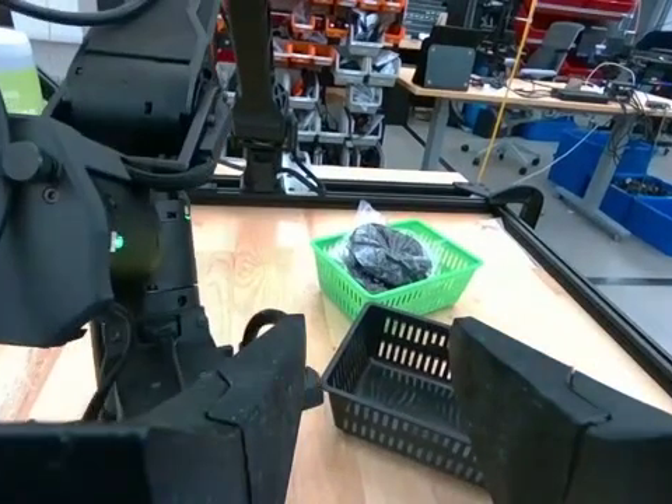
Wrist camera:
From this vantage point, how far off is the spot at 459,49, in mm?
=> 2058 millimeters
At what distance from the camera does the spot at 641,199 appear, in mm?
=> 2632 millimeters
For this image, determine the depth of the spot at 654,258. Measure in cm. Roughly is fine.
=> 244 centimeters
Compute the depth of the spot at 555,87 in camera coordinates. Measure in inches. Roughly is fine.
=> 96 inches
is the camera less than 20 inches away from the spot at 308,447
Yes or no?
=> Yes
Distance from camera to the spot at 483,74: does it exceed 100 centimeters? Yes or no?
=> Yes
